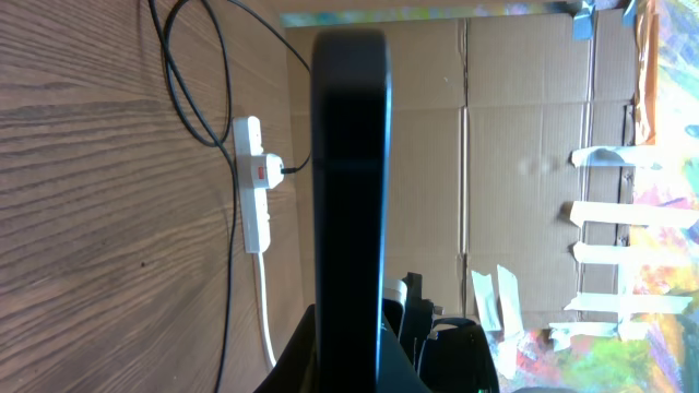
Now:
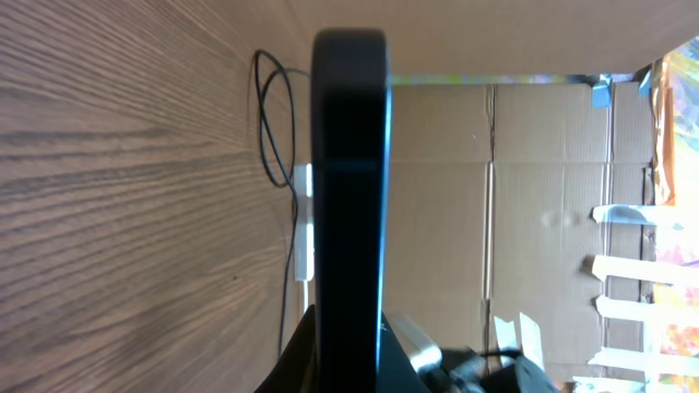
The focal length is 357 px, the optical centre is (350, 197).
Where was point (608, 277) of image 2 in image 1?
[586, 223]
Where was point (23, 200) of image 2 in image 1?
out of view
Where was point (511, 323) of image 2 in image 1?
[488, 276]
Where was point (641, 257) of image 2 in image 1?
[619, 200]
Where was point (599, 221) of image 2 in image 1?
[577, 165]
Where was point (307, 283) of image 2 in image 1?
[263, 256]
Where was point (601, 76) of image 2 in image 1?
[583, 4]
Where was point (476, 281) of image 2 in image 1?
[452, 235]
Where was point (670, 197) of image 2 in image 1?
[650, 135]
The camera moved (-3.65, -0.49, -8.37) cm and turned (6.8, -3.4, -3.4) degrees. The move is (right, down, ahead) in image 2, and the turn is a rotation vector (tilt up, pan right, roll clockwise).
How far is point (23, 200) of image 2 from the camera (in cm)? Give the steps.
Same point in image 1: out of view, so can't triangulate
Depth by eye ~ 16.0 cm
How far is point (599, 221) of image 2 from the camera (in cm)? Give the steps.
Same point in image 1: (577, 165)
Lens distortion: small
Without the rotation = (577, 165) rotated by (-6.8, 3.4, 3.4) degrees = (608, 222)
Shift in x = 608 - 599 = 9 px, too small to triangulate
Depth by eye ~ 95.4 cm
